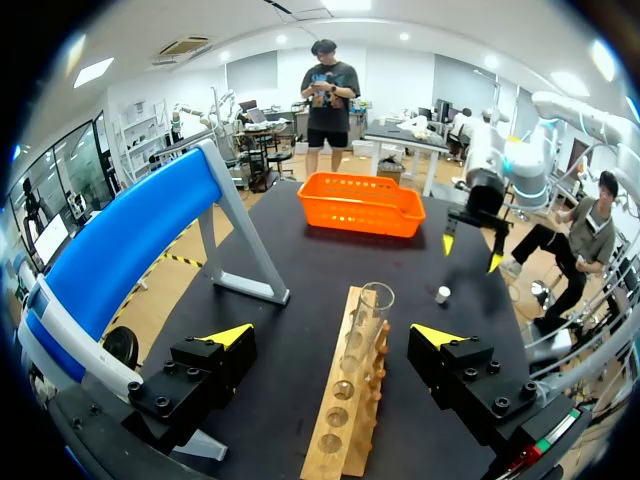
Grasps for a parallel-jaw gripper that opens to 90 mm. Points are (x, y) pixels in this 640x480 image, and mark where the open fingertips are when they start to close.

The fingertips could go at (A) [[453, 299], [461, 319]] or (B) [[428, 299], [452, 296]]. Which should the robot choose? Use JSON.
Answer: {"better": "B", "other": "misses"}

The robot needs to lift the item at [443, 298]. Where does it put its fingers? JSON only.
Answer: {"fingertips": [[431, 292], [449, 303]]}

